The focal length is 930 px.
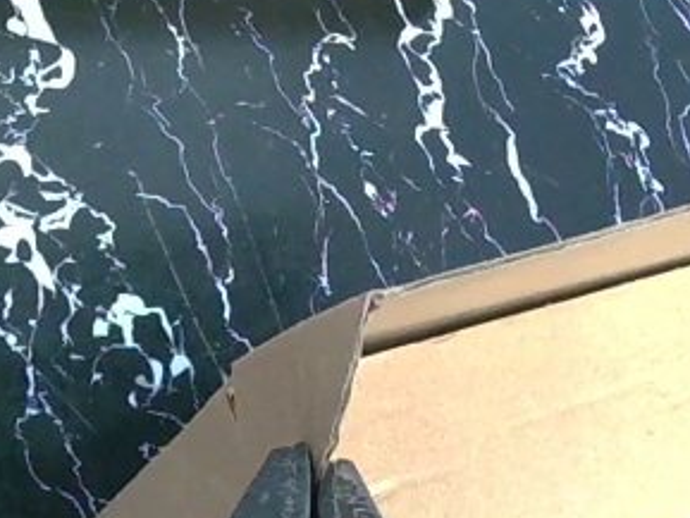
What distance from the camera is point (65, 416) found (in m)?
0.342

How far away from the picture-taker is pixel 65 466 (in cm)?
33.5

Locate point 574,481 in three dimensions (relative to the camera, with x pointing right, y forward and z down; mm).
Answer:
(54, 216, 52)

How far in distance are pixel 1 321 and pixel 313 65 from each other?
197 mm

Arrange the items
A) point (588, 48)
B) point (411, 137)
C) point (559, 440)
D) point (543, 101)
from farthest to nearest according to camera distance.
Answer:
point (588, 48), point (543, 101), point (411, 137), point (559, 440)

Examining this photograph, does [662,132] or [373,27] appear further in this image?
[662,132]

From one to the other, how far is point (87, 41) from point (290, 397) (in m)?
0.300

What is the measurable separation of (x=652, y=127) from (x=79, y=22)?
32.9 cm

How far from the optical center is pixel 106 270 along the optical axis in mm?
371

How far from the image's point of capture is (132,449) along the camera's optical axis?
349 mm

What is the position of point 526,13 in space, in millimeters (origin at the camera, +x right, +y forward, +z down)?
(102, 541, -137)

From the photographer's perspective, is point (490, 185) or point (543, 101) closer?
point (490, 185)

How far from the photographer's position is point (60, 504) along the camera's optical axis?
0.329 metres

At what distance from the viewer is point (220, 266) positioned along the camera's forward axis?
0.395m

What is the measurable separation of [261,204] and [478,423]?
0.227m

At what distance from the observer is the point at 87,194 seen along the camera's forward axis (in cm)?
38.0

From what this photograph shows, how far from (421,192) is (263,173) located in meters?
0.082

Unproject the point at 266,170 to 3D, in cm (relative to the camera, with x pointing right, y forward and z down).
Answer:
(-3.5, 42.3, -3.9)

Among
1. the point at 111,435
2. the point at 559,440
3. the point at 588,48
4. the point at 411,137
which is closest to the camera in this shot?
the point at 559,440

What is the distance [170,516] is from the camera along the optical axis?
0.670 feet

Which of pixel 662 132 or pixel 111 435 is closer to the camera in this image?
pixel 111 435

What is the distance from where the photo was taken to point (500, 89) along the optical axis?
1.672ft

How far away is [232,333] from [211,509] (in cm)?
20.8
